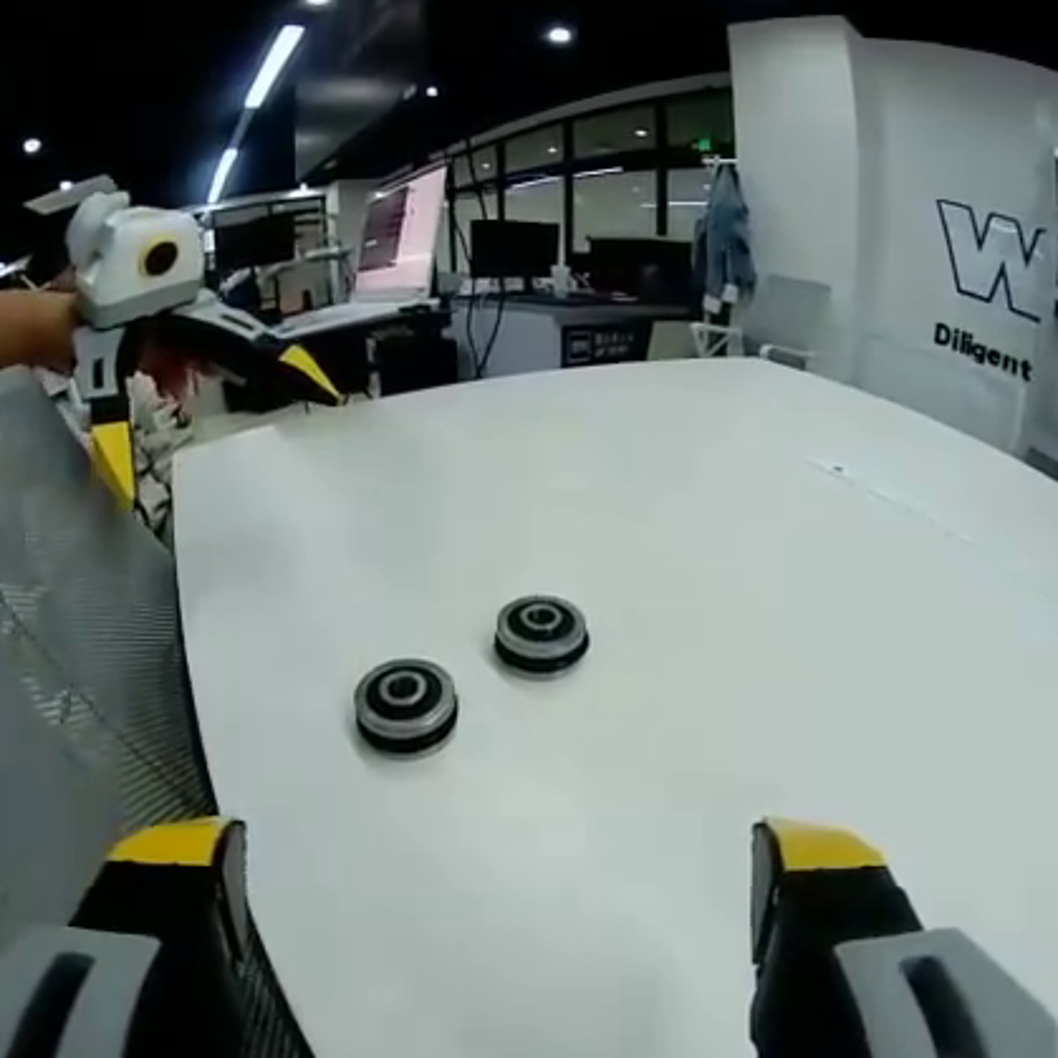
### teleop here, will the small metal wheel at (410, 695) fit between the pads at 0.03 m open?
No.

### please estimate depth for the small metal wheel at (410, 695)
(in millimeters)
About 212 mm.

